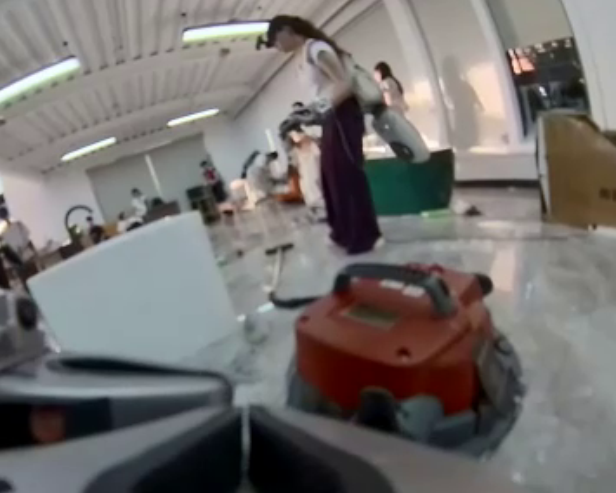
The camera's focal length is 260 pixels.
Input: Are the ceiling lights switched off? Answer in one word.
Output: No
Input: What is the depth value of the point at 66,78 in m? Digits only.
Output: 2.31
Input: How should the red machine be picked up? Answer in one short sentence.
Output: Grip it firmly by the dark handle on top and lift it upright.
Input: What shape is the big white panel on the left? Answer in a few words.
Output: Flat and roughly rectangular
